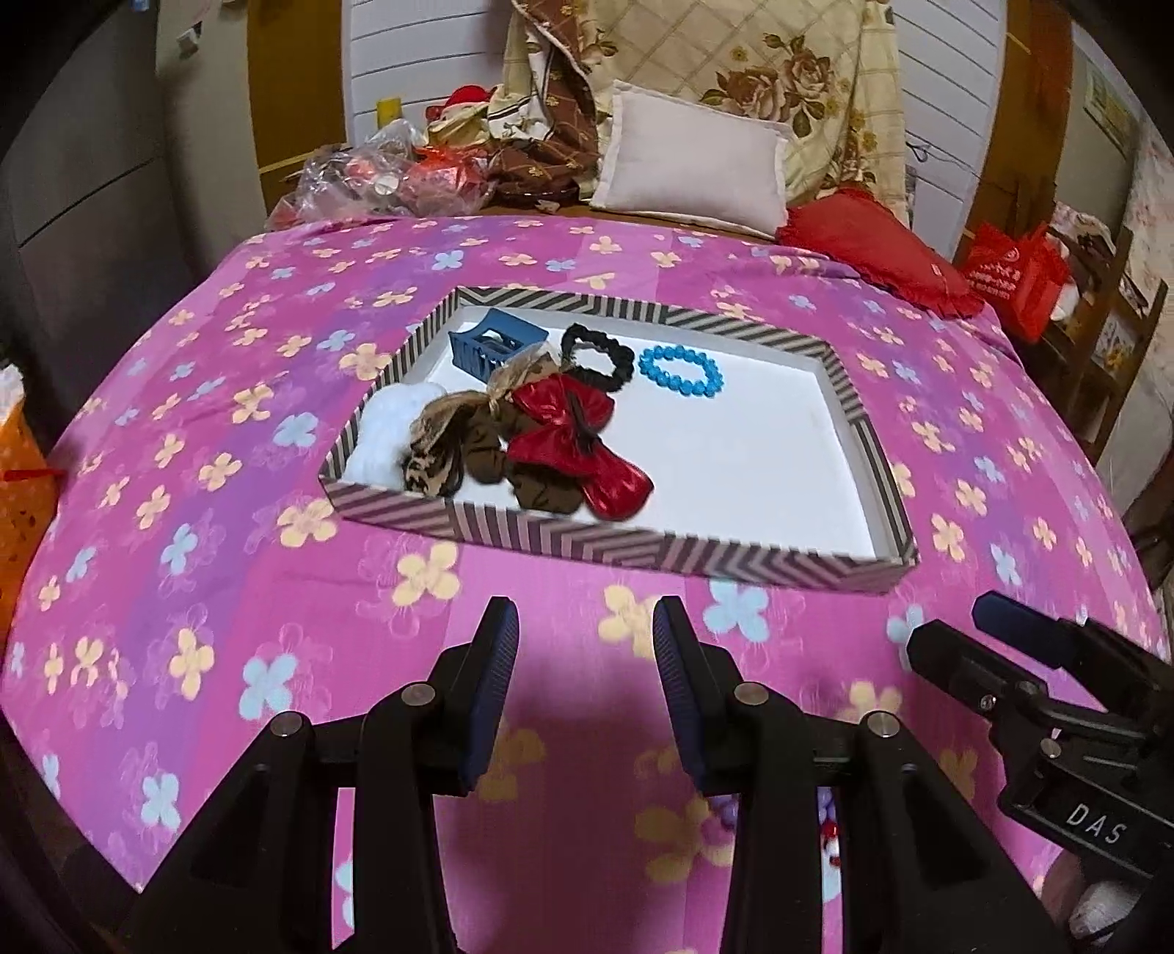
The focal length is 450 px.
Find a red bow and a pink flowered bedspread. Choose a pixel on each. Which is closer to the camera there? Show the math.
Red bow: at (572, 412), depth ~ 25.8 cm
Pink flowered bedspread: at (221, 574), depth ~ 20.5 cm
Depths: 20.5 < 25.8
Answer: pink flowered bedspread
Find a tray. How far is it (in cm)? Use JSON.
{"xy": [772, 478], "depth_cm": 27.8}
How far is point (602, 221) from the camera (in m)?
0.61
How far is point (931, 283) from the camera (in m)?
0.55
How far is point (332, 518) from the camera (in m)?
0.24
